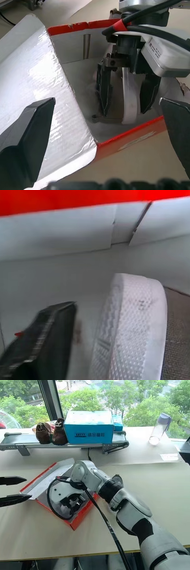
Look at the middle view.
* **camera-to-pixel (x=67, y=236) distance:** 10 centimeters
* **nearer item, pixel (x=43, y=343) vs pixel (x=40, y=239):** pixel (x=43, y=343)
* **proximity winner pixel (x=127, y=258) vs the grey woven shoe at pixel (x=189, y=346):** the grey woven shoe at pixel (x=189, y=346)
* **Distance (the grey woven shoe at pixel (x=189, y=346), pixel (x=67, y=236)):** 7 centimeters
* **camera depth of pixel (x=172, y=374):** 9 centimeters
